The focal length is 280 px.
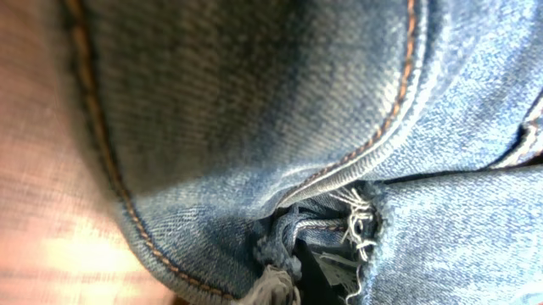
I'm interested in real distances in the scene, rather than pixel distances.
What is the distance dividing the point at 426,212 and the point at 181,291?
0.334 feet

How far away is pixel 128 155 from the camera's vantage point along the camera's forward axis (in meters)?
0.08

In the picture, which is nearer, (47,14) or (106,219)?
(47,14)

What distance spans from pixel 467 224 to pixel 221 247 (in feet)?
0.35

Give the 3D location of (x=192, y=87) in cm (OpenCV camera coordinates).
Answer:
(-2.1, -1.7, 7.2)

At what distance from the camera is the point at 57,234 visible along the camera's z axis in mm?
85

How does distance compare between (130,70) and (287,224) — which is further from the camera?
(287,224)

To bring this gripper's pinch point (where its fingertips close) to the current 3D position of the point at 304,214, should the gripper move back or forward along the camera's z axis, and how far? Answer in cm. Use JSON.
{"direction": "forward", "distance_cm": 1.9}

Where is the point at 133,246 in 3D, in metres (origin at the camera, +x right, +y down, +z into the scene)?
(-0.046, 0.031, 0.091)

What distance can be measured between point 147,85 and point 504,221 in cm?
15.2

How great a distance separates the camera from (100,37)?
0.07 meters

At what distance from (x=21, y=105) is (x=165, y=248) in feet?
0.19

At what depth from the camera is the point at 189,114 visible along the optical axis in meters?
0.07

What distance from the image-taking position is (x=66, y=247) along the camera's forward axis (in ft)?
0.29

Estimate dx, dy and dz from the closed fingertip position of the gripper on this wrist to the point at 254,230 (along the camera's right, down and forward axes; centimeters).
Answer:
(-0.6, -0.3, 1.2)

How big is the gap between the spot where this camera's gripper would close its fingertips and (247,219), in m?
0.01

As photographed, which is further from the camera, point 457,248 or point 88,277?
point 457,248

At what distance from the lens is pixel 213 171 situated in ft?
0.28

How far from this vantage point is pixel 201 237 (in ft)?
0.31

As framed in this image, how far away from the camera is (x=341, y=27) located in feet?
0.22

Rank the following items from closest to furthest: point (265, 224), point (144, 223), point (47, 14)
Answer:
1. point (47, 14)
2. point (144, 223)
3. point (265, 224)

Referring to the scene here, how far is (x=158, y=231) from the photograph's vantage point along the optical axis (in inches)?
3.49

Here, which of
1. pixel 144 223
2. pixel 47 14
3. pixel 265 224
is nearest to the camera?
pixel 47 14

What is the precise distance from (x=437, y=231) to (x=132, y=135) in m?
0.13

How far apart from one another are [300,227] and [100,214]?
73 mm

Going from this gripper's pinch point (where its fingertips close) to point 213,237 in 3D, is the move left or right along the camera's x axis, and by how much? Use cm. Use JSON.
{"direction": "left", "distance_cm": 2.0}

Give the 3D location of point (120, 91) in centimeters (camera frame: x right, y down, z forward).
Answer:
(-4.0, -1.6, 7.2)
